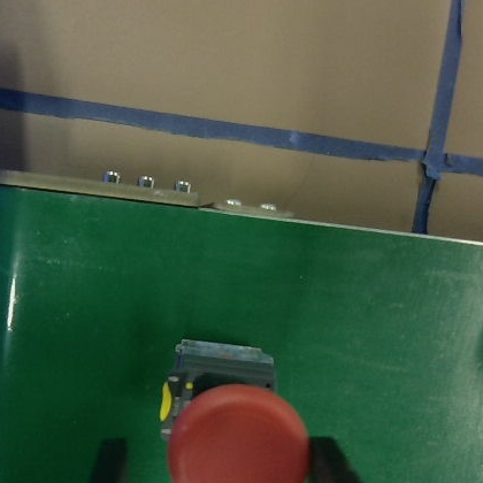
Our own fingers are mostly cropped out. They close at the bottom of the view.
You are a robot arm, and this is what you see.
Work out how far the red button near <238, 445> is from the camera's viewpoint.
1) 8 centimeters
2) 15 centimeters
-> 2) 15 centimeters
